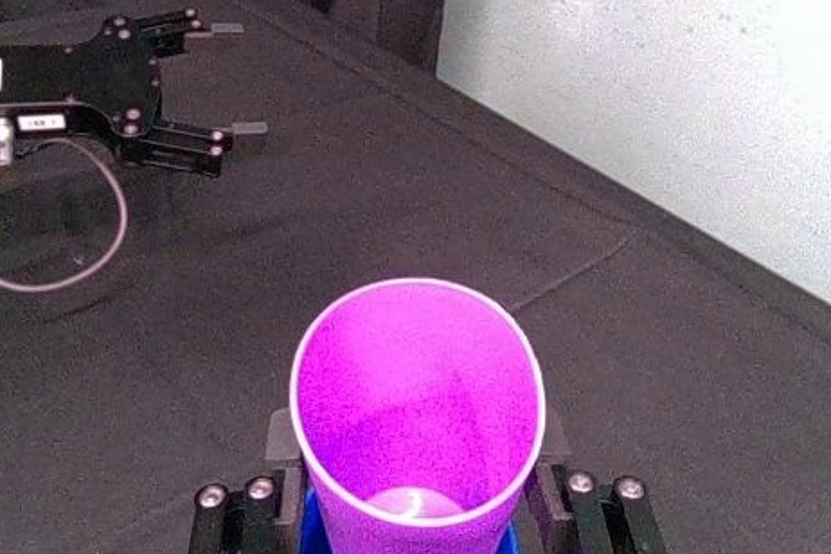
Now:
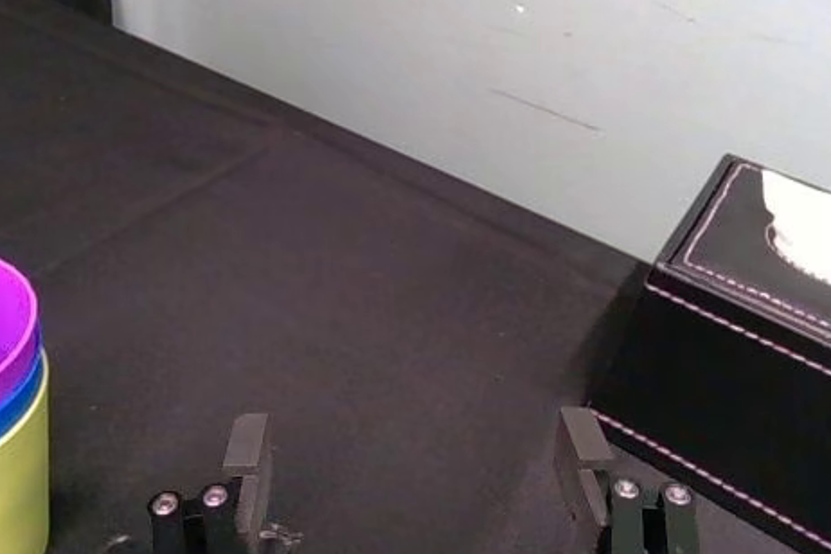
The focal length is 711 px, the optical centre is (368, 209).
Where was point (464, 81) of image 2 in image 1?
[821, 167]
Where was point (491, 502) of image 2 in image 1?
out of view
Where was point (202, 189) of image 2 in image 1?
[559, 291]
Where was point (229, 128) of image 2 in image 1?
[579, 219]
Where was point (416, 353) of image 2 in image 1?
[816, 543]
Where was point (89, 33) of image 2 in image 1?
[428, 93]
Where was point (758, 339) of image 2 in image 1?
out of view
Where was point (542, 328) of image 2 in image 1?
out of view
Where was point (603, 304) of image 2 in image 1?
out of view
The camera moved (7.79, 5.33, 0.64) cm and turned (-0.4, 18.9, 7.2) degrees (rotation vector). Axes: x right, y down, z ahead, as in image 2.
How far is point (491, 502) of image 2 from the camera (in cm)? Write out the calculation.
In image 1: out of view, so can't triangulate
Depth by eye ≈ 28.4 cm
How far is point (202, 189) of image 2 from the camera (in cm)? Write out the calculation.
In image 1: (559, 291)
Lens distortion: small
Without the rotation = (559, 291) rotated by (0.4, -18.9, -7.2) degrees = (329, 274)
Shift in x = 329 - 202 = 127 px
Pixels from centre = 329 - 368 = -39 px
Depth = (focal length * move right - pixels from centre * move ahead) / shift = (711 * 7.79 - (-39) * 0.64) / 127 = (5538.69 - (-24.96)) / 127 = 5563.65 / 127 = 43.8 cm
